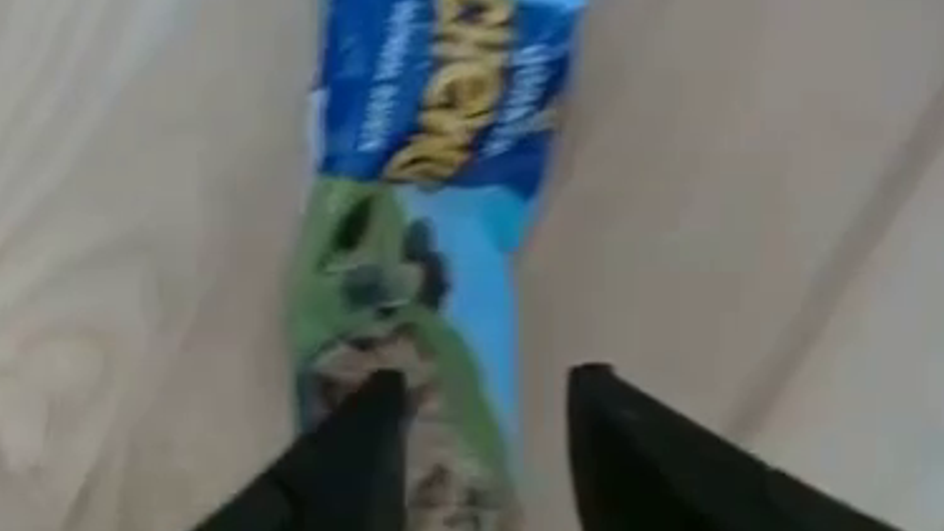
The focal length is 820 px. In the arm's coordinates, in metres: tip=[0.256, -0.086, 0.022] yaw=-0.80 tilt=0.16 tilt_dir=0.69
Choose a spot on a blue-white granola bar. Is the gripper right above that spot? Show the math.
Blue-white granola bar: pixel (436, 144)
Spot straight below the gripper: (479, 390)
Error right in the image ≈ -0.006 m
Error up in the image ≈ 0.032 m
Image right, in the arm's axes = (cos(yaw), sin(yaw)) = (cos(-0.80), sin(-0.80)) = (0.697, -0.717)
Image up, in the arm's axes = (-sin(yaw), cos(yaw)) = (0.717, 0.697)
Move = error right × image right + error up × image up = -0.006 × (0.697, -0.717) + 0.032 × (0.717, 0.697) = (0.019, 0.027) m
Target = tip + move = (0.256, -0.086) + (0.019, 0.027) = (0.275, -0.059) m
Length of the move = √(0.019² + 0.027²) = 0.033 m
Lined up (within 0.02 m)? 0.033 ≥ 0.02, so no
